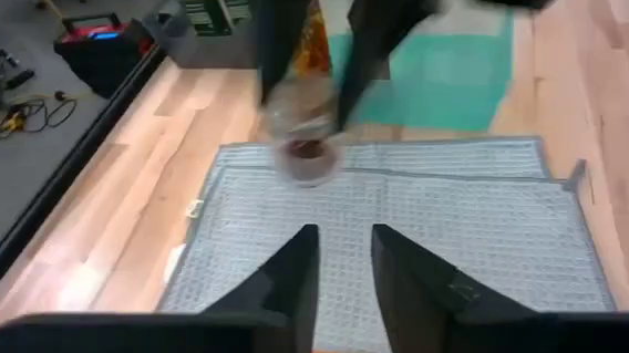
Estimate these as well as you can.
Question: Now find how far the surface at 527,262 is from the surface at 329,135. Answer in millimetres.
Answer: 203 millimetres

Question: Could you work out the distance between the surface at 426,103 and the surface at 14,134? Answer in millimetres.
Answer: 2634 millimetres

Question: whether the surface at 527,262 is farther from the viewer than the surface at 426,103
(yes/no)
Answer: No

